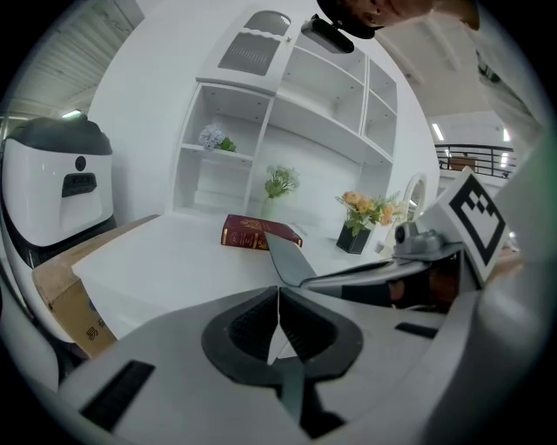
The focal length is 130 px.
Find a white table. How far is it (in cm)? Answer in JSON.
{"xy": [165, 260], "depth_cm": 19.9}
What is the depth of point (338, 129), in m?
0.480
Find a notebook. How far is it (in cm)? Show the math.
Position in the image: (258, 232)
Endpoints: (222, 229), (301, 239)
Apparent size = sqrt((301 - 222)^2 + (239 - 229)^2) = 80 px
True size: about 22.0 cm
Depth = focal length * true size / apparent size = 130 * 22.0 / 80 = 35.8 cm
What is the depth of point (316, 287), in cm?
9.7
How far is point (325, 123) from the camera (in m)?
0.464
